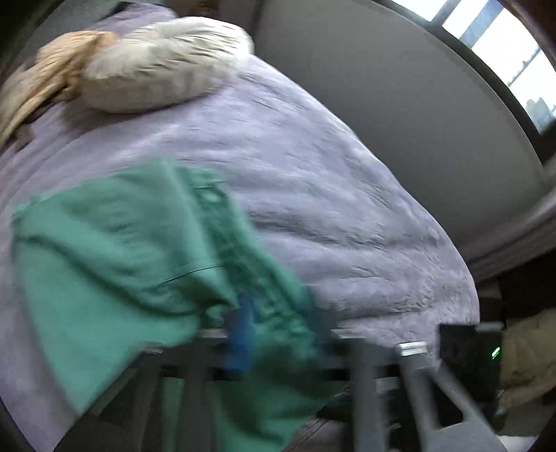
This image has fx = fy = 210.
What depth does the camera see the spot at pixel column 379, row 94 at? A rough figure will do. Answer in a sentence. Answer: It's roughly 696 mm from the lens.
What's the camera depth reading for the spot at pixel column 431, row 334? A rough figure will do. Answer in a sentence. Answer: The camera is 263 mm from the spot at pixel column 431, row 334.
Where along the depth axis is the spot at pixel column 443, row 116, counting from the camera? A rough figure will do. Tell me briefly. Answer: Close to 567 mm.
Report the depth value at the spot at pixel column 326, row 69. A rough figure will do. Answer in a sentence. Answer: I'd say 768 mm.
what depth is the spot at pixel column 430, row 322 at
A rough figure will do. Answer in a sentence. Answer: I'd say 272 mm.
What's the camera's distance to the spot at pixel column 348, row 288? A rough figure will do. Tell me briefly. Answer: Roughly 258 mm.
